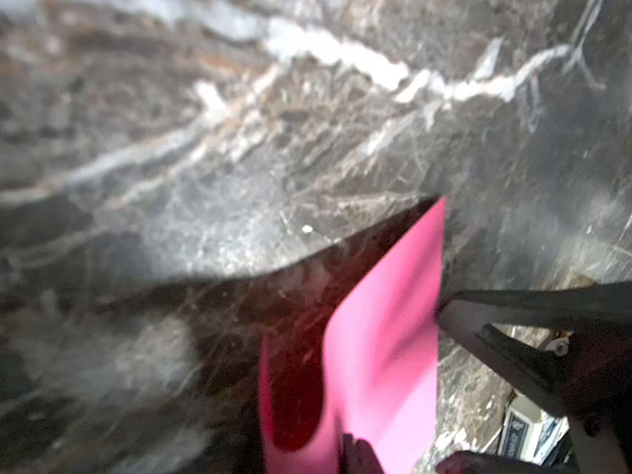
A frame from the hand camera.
* **deeper of the surface at (602, 398) and the surface at (267, 401):** the surface at (602, 398)
* **more distant: the surface at (281, 430) or the surface at (484, 266):** the surface at (484, 266)
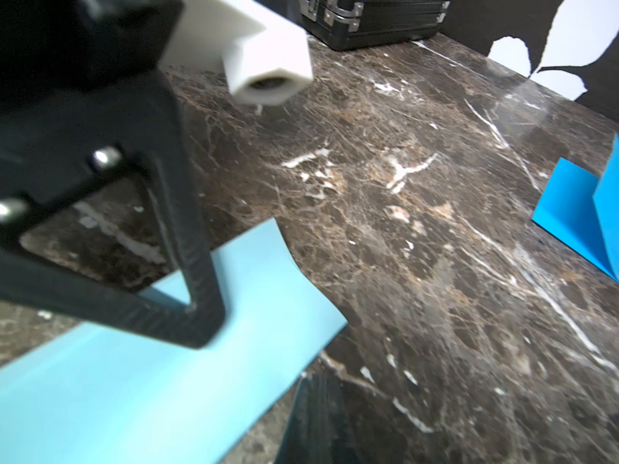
* **deeper of the surface at (167, 341) and the surface at (469, 359):** the surface at (469, 359)
* **more distant: the surface at (207, 153) or the surface at (309, 295):** the surface at (207, 153)
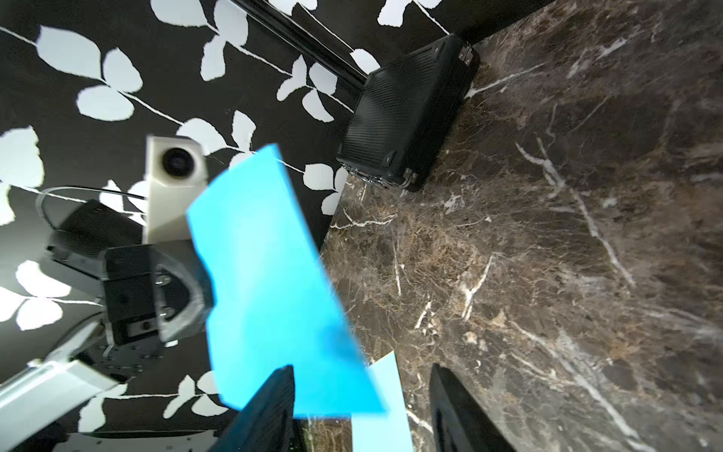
* **deeper of the surface at (618, 37) and the surface at (187, 154):** the surface at (618, 37)
* **more distant: the surface at (258, 96) or the surface at (629, 98):** the surface at (258, 96)
